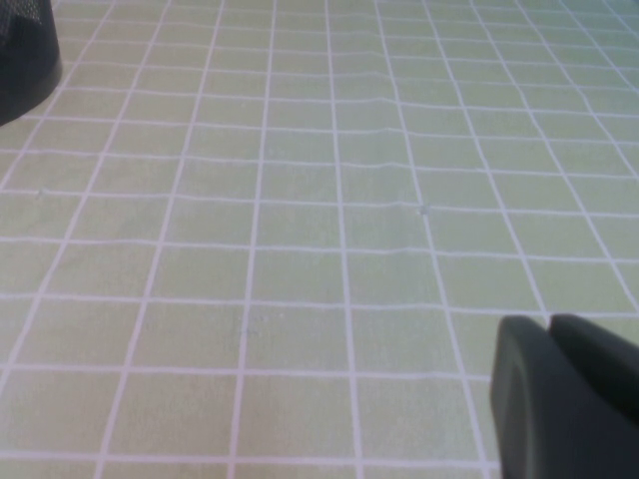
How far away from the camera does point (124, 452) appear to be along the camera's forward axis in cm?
23.5

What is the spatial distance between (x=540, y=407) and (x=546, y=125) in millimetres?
387

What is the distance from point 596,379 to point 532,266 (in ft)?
0.795

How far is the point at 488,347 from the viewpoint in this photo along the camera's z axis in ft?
0.934

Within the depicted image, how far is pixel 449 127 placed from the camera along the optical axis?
1.374 feet

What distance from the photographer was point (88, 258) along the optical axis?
30.5 cm

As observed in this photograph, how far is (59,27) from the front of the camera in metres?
0.480

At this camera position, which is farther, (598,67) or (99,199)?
(598,67)

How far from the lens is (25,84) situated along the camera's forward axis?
0.390 metres

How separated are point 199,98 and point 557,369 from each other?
36.9cm

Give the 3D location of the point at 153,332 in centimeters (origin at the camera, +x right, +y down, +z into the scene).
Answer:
(-7.5, 3.7, 27.6)

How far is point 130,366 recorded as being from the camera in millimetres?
262

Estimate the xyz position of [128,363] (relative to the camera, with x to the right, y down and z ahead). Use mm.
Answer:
(-82, 48, 263)

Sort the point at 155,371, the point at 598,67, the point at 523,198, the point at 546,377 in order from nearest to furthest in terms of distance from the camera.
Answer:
the point at 546,377
the point at 155,371
the point at 523,198
the point at 598,67

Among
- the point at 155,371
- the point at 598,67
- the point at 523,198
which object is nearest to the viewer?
the point at 155,371

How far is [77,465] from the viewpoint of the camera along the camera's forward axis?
23.0 centimetres

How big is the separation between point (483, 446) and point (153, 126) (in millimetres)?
275

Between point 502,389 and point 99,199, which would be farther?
point 99,199

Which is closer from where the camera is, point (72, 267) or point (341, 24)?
point (72, 267)

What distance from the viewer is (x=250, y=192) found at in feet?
1.152

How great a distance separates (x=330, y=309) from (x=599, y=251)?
158 millimetres

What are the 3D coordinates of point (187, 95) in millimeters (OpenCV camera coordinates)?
(-90, -109, 420)

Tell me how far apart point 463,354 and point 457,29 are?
356 mm
